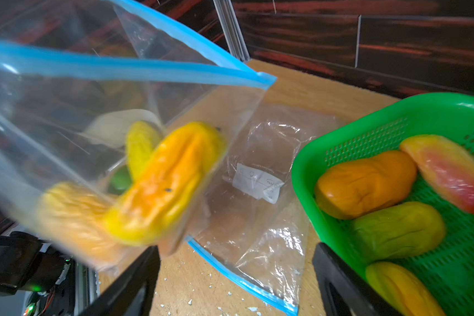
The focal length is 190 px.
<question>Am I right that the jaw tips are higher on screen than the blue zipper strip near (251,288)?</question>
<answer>yes</answer>
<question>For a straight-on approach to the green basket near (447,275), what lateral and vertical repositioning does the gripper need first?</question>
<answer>right: 25.5 centimeters / down: 13.6 centimeters</answer>
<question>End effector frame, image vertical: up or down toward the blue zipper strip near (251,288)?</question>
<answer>down</answer>
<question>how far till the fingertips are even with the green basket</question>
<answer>roughly 7.4 centimeters</answer>
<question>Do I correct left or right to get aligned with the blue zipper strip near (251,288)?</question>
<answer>right</answer>
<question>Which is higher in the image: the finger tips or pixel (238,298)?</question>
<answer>the finger tips</answer>
